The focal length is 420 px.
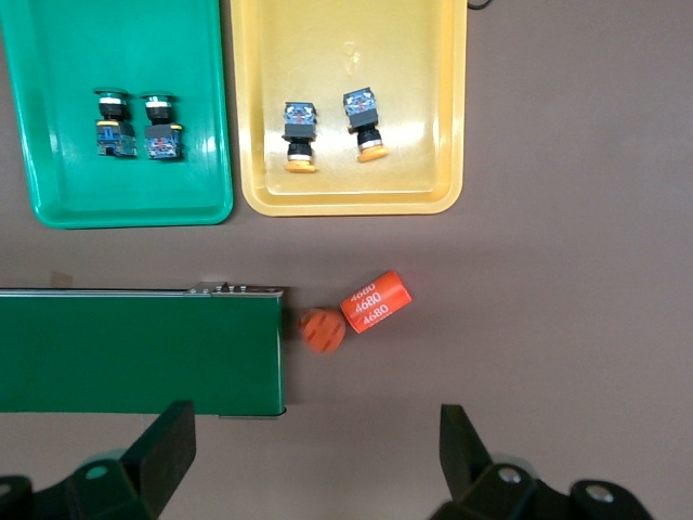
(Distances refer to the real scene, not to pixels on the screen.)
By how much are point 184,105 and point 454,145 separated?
0.335m

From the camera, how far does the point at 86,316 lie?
49.3 centimetres

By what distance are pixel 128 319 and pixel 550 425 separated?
0.573 m

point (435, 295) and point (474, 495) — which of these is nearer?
point (474, 495)

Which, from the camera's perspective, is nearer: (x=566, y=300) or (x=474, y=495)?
(x=474, y=495)

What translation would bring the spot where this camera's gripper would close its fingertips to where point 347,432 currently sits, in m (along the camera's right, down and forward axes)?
(0.008, 0.181, 0.425)

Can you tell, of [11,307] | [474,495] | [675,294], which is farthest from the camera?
[675,294]

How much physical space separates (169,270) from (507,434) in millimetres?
517

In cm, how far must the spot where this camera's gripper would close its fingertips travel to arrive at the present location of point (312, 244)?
39.2

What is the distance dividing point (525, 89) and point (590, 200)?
0.534 ft

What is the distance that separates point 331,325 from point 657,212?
0.440 meters

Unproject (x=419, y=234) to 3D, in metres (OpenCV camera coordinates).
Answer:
(0.090, -0.035, 0.540)

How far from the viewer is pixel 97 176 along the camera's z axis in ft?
1.757

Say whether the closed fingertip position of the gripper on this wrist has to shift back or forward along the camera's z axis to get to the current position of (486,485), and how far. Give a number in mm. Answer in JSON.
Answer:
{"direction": "back", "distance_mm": 63}

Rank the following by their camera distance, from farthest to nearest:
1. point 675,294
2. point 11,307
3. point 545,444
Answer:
point 545,444 → point 675,294 → point 11,307

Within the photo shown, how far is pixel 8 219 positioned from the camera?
545mm

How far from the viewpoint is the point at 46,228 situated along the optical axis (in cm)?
54.6

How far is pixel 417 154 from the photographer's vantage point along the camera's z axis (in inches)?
20.60

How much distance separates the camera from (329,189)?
535 millimetres

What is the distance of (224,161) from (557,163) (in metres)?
0.412

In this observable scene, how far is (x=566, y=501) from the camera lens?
0.329 feet

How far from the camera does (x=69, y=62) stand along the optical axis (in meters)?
0.512

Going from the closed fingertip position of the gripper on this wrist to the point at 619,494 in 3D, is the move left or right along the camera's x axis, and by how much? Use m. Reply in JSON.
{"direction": "right", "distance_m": 0.072}

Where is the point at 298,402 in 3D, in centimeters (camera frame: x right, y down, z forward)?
(-7.1, 19.6, 58.3)

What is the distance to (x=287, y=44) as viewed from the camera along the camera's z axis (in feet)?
1.648

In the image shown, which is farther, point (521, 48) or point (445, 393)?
point (445, 393)

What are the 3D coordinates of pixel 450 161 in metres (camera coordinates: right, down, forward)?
(0.122, -0.120, 0.503)
